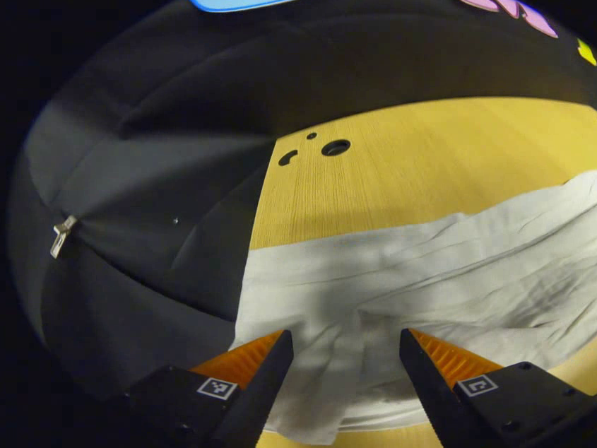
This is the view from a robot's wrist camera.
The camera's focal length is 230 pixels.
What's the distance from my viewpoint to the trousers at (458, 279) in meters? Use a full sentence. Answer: The scene depth at the trousers at (458, 279) is 0.14 metres.
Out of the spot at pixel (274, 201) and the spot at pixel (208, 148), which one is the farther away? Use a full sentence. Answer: In terms of distance to the camera, between the spot at pixel (274, 201) and the spot at pixel (208, 148) the larger belongs to the spot at pixel (208, 148).
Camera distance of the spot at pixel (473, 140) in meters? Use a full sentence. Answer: The estimated depth of the spot at pixel (473, 140) from the camera is 0.24 metres.
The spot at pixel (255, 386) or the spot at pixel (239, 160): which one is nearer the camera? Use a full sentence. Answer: Depth-wise, of the spot at pixel (255, 386) and the spot at pixel (239, 160), the nearer is the spot at pixel (255, 386).
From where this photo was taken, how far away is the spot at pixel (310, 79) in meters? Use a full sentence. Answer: The spot at pixel (310, 79) sits 0.33 metres from the camera.
